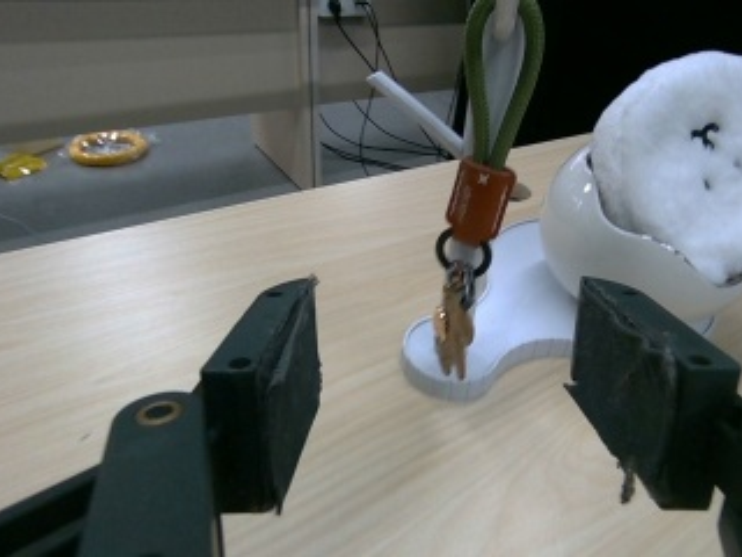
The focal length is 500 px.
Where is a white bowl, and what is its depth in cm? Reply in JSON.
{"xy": [576, 240], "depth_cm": 29.3}
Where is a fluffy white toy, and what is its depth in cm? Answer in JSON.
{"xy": [715, 156], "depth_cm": 28.9}
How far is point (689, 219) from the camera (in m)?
0.278
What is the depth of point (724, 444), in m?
0.068
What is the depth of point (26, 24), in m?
1.154
